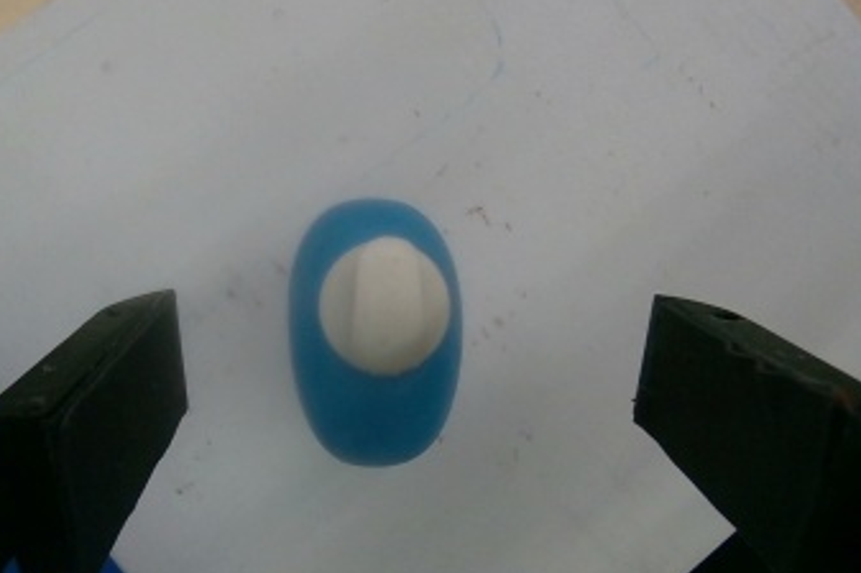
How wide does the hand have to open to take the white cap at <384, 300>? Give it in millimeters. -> 31 mm
